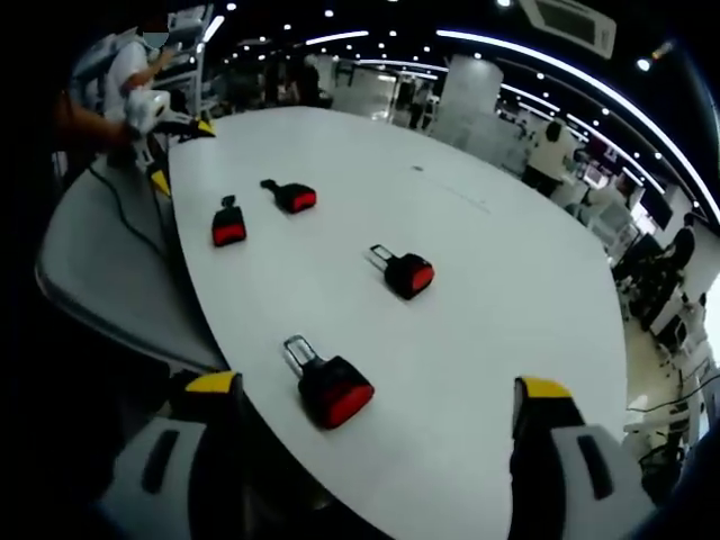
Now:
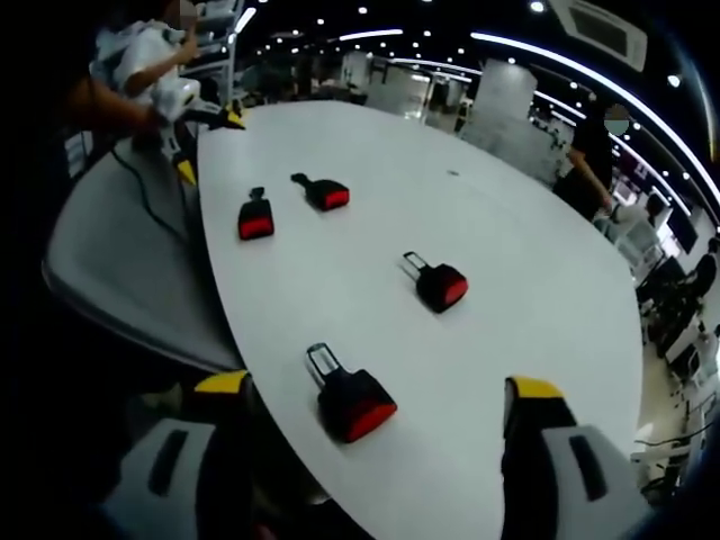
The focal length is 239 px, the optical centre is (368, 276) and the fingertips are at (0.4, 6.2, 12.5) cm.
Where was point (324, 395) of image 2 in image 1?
[303, 384]
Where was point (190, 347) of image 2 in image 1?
[176, 348]
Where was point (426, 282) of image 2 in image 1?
[394, 272]
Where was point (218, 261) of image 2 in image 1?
[195, 268]
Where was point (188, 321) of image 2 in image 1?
[172, 324]
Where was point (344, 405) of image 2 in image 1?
[322, 391]
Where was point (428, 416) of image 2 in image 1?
[405, 398]
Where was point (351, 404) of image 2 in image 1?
[329, 390]
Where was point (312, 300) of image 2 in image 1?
[285, 297]
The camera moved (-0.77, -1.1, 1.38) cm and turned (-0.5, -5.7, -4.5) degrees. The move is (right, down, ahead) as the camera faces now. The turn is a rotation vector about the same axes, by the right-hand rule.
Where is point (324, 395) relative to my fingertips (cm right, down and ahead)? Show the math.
Match in image 1: (303, 384)
Lens distortion: too large to triangulate
Depth ≈ 17.0 cm
Right of the camera ≈ -3.4 cm
Down from the camera ≈ 9.4 cm
From the fingertips = (right, down, depth) − fingertips = (-3.4, 9.4, 17.0) − (0.4, 6.2, 12.5) = (-3.8, 3.2, 4.5) cm
Is that point where the fingertips would close? no
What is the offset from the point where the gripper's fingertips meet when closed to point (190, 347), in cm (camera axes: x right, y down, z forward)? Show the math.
Match in image 1: (176, 348)
Lens distortion: too large to triangulate
Depth ≈ 14.1 cm
Right of the camera ≈ -13.7 cm
Down from the camera ≈ 5.4 cm
From the fingertips = (right, down, depth) − fingertips = (-13.7, 5.4, 14.1) − (0.4, 6.2, 12.5) = (-14.1, -0.8, 1.6) cm
Is that point where the fingertips would close? no
